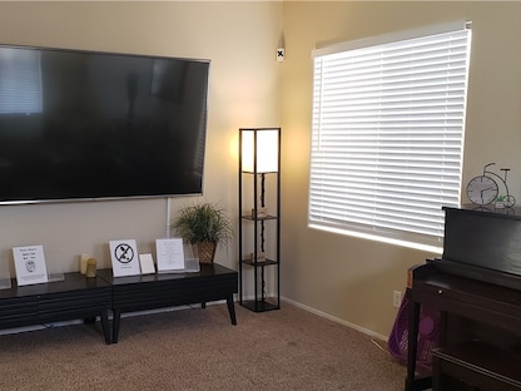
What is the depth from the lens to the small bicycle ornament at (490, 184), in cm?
327.5
